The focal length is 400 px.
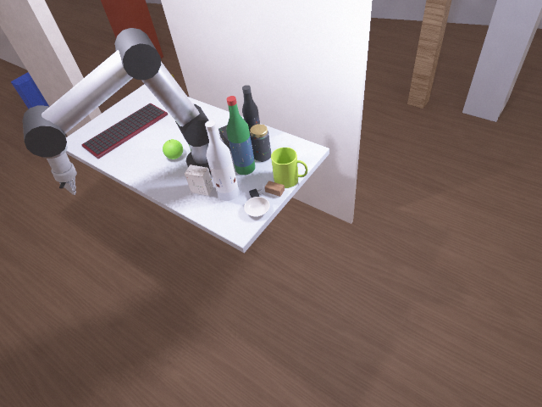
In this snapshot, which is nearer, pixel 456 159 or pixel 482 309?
pixel 482 309

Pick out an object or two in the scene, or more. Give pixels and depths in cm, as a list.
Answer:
- box (199, 180): 135.2 cm
- jar (260, 142): 141.6 cm
- bottle (221, 165): 125.6 cm
- block (274, 188): 135.6 cm

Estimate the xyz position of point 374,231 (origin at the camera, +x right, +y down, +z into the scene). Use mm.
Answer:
(544, 144, 2091)

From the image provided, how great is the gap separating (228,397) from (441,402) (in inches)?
32.84

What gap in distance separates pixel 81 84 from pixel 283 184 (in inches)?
26.88

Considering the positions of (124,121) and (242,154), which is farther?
(124,121)

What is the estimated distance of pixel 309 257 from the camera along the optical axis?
2.02 metres

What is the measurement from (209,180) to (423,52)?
70.34 inches

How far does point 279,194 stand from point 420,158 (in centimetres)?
138.6

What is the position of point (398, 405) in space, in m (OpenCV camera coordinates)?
(0.492, 0.779, 1.538)

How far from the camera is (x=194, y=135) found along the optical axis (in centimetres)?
134.1

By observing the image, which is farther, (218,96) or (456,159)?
(456,159)

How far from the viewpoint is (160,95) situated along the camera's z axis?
1.22 m

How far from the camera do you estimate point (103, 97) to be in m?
1.14

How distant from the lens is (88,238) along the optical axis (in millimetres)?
2255

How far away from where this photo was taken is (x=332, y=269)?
77.37 inches

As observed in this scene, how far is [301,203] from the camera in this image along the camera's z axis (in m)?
2.27

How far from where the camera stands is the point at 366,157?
2.46 metres
